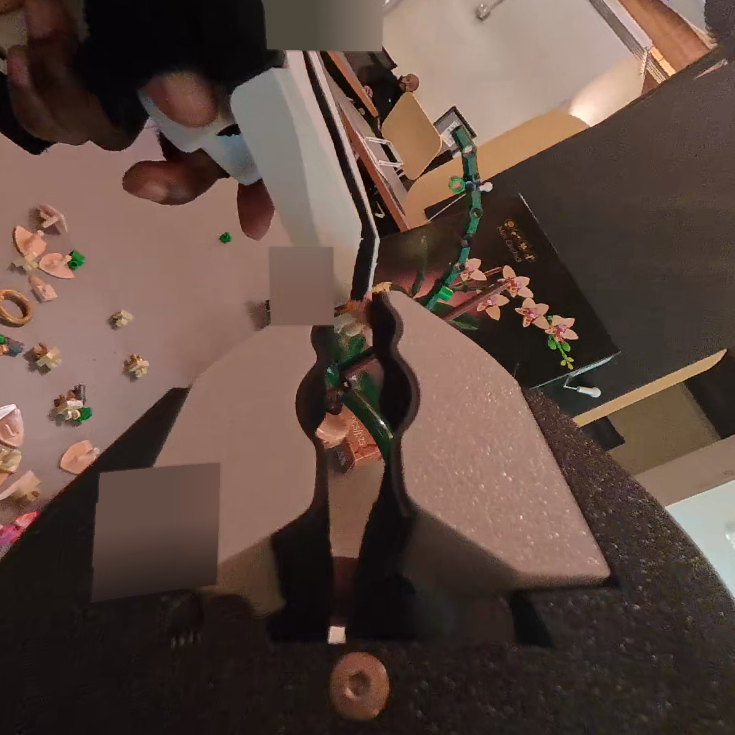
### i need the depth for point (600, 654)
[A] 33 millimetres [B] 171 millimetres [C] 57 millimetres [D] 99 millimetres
C

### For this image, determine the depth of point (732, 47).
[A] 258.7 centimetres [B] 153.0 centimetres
B

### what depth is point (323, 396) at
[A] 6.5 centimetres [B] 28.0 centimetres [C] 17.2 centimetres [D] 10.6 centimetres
D

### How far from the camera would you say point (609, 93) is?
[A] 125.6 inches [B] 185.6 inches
B

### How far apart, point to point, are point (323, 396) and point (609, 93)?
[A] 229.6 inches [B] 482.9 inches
A

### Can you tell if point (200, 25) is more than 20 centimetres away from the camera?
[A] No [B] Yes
A

